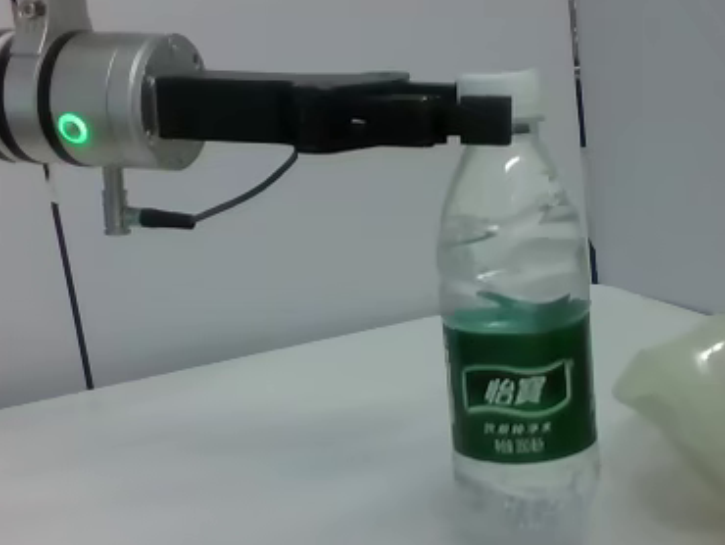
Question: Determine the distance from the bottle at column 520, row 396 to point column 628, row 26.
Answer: 47.3 centimetres

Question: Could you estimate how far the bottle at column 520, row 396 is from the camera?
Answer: 45.5 centimetres

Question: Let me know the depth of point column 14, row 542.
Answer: 58.8 centimetres

